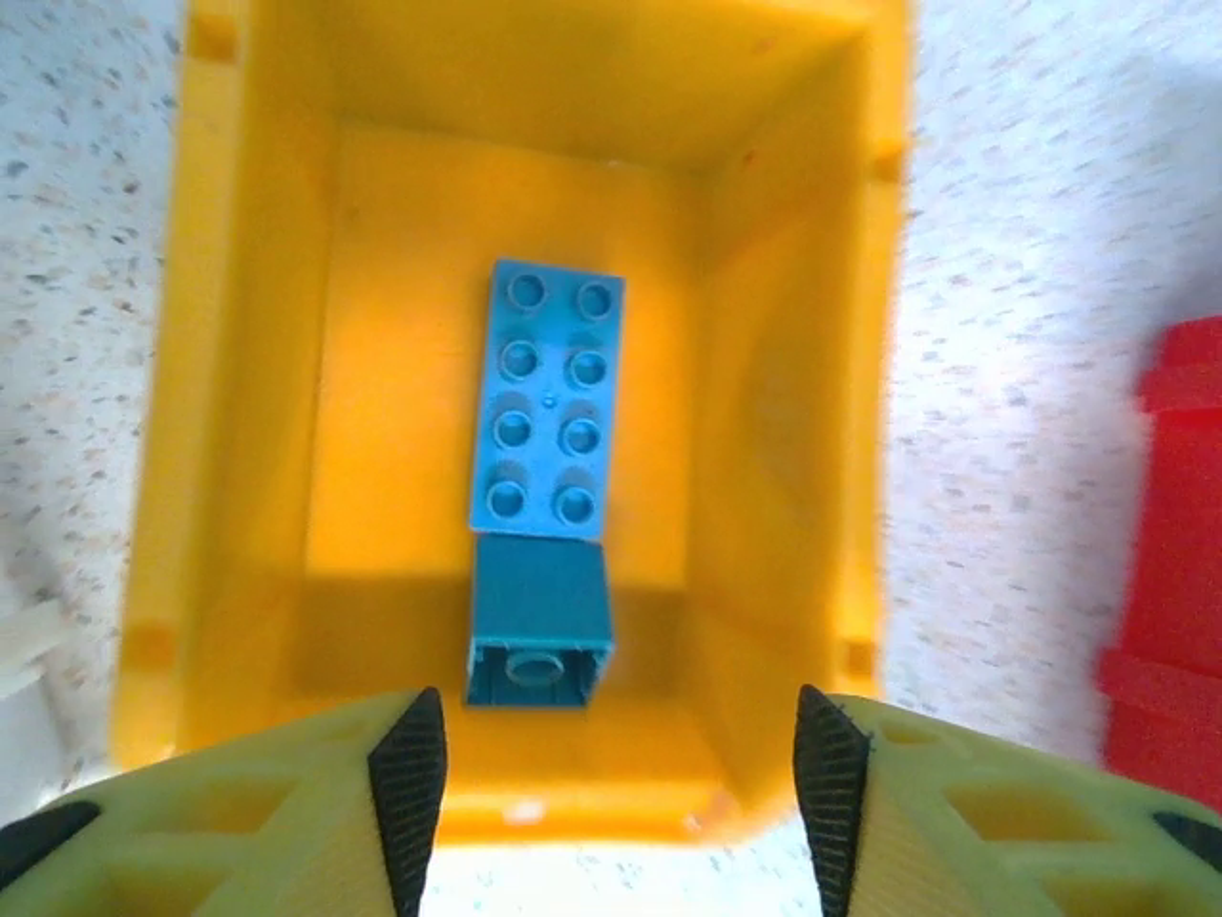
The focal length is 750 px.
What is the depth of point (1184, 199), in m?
0.245
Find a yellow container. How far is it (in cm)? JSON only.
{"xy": [701, 151], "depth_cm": 18.3}
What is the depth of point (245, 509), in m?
0.128
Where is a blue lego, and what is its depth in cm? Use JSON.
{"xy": [554, 316], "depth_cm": 17.4}
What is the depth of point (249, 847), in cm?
5.7
